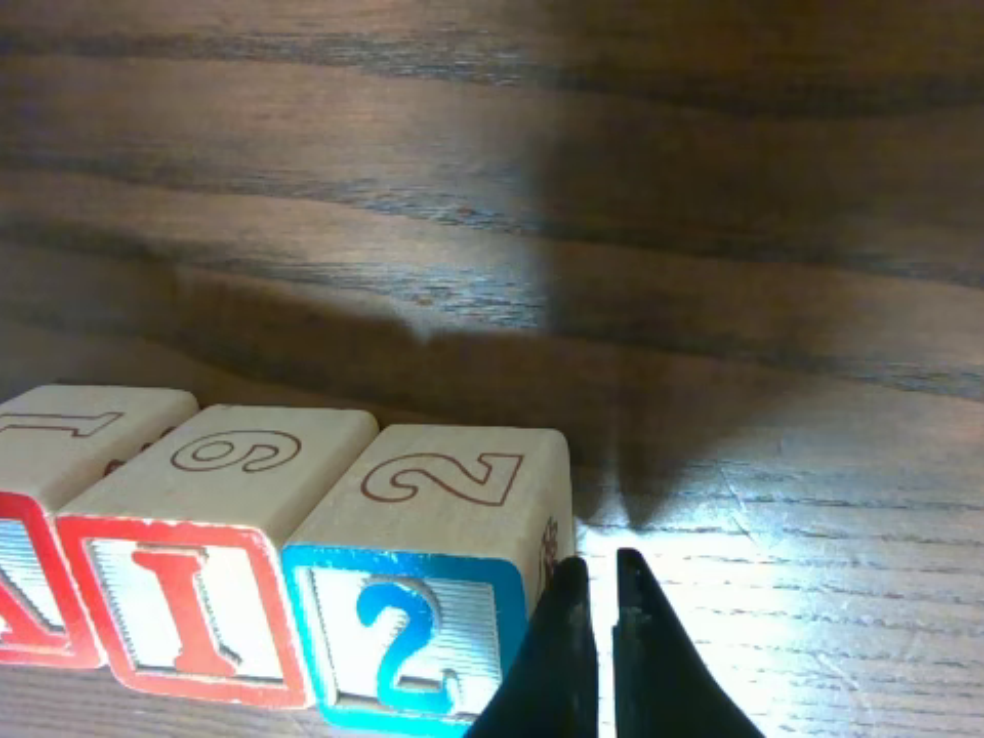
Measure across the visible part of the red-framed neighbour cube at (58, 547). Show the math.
Physical span ≈ 4.2 cm
Edge pixels: (54, 664), (65, 386)
Apparent span = √((65 − 54)² + (664 − 386)²) = 278 px
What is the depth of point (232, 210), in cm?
9.4
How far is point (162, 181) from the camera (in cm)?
9.4
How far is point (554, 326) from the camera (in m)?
0.09
